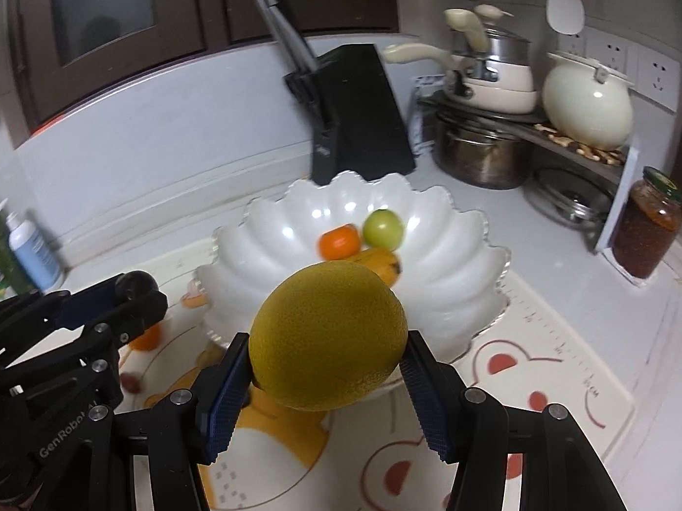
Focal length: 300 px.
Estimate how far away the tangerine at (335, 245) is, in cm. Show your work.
Real size ≈ 4.7 cm
Edges: (318, 252), (359, 237)
Size in the image = √((359 − 318)² + (252 − 237)²) = 44 px
Depth = focal length × real size ÷ size in the image = 300 × 4.7 ÷ 44 = 32.0 cm
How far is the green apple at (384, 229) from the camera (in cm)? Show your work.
Real size ≈ 4.7 cm
Edges: (363, 224), (404, 234)
Size in the image = √((404 − 363)² + (234 − 224)²) = 42 px
Depth = focal length × real size ÷ size in the image = 300 × 4.7 ÷ 42 = 33.6 cm
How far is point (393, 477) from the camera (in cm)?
17.2
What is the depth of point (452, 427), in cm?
6.5
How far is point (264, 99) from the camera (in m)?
0.438
